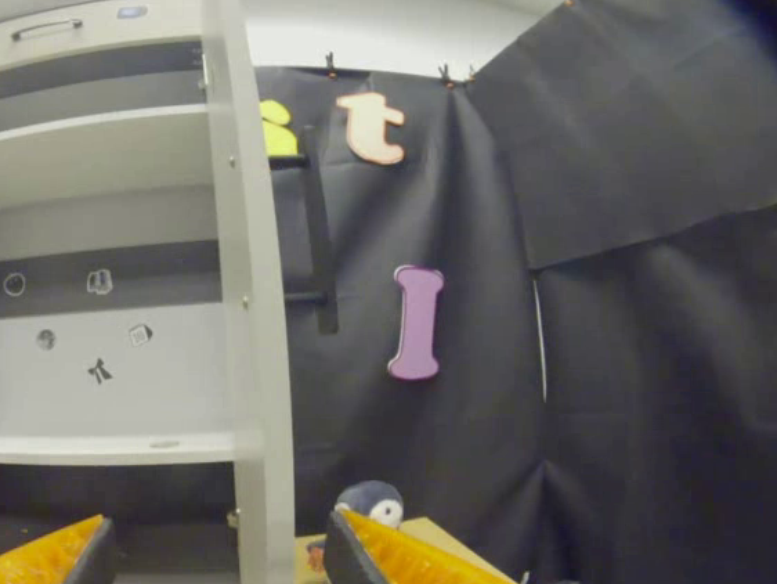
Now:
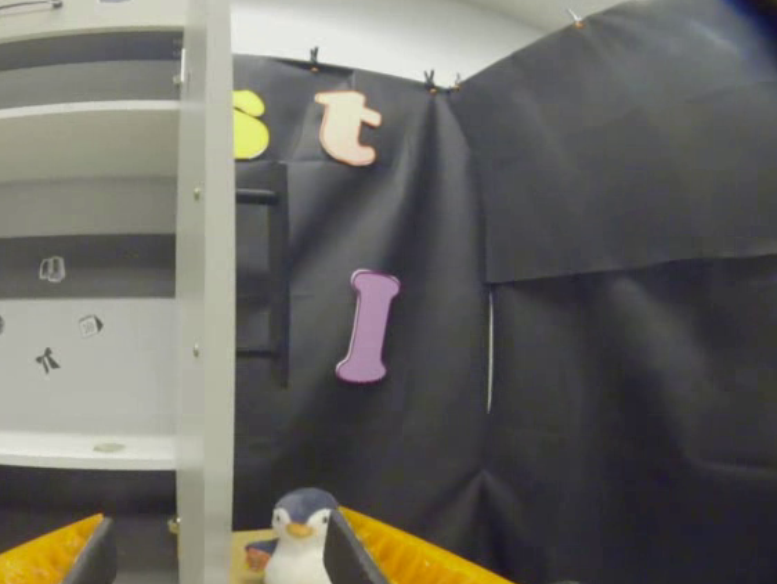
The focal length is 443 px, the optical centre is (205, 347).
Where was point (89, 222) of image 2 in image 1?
[132, 233]
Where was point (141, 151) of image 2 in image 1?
[175, 160]
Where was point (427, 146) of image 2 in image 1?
[452, 139]
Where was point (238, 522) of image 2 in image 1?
[300, 529]
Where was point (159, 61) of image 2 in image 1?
[182, 71]
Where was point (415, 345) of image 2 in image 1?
[464, 337]
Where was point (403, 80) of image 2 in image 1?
[419, 78]
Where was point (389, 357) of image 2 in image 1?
[440, 352]
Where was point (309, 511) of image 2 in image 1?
[371, 503]
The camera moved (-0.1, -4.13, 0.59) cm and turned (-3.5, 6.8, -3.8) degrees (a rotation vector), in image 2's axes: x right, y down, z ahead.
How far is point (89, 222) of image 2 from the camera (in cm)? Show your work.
Same point in image 1: (132, 233)
Lens distortion: too large to triangulate
Estimated depth: about 73.0 cm
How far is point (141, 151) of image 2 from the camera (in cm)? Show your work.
Same point in image 1: (175, 160)
Lens distortion: too large to triangulate
Estimated depth: about 58.2 cm
